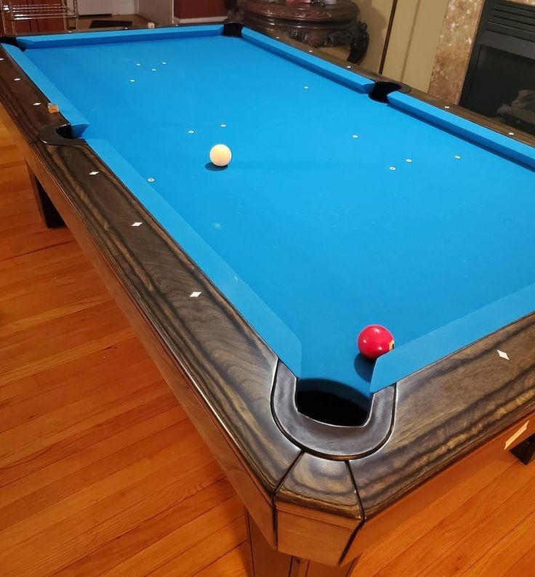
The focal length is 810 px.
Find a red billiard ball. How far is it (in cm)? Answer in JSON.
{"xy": [375, 341], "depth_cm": 124.3}
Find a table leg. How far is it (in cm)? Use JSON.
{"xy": [285, 562], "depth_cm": 133.6}
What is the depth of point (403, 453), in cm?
107.8
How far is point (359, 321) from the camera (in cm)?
135.4
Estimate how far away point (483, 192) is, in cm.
174.4
